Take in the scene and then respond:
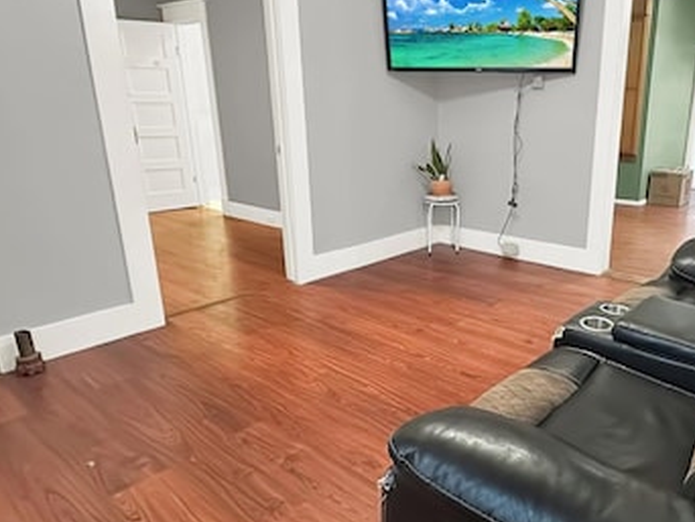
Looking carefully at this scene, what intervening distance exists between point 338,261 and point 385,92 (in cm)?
128

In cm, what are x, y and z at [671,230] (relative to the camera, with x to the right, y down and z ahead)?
(314, -30, 462)

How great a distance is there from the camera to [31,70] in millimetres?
2682

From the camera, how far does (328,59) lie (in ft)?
11.9

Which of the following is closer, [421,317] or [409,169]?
[421,317]

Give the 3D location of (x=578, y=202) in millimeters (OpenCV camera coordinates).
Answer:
(1661, -424, 3558)

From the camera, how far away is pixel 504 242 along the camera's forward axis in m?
4.07

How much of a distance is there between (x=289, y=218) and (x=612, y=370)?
8.63 ft

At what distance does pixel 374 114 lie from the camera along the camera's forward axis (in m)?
3.94

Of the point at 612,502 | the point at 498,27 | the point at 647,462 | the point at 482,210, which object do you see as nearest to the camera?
the point at 612,502

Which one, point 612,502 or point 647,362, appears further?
point 647,362

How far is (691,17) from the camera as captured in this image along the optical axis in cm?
582

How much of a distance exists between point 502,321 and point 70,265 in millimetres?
2201

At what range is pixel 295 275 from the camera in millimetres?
3793

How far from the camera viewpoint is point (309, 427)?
213 cm

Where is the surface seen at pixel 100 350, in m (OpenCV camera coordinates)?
(-1.16, 0.45, 2.98)

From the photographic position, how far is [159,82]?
6030mm

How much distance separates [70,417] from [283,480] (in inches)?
39.9

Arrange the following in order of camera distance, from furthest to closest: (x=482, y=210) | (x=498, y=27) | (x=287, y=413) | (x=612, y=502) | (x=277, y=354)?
1. (x=482, y=210)
2. (x=498, y=27)
3. (x=277, y=354)
4. (x=287, y=413)
5. (x=612, y=502)

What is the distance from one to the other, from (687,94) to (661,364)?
21.3 feet

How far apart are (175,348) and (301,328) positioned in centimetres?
62

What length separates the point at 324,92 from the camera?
3654mm

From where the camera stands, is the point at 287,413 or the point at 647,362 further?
the point at 287,413
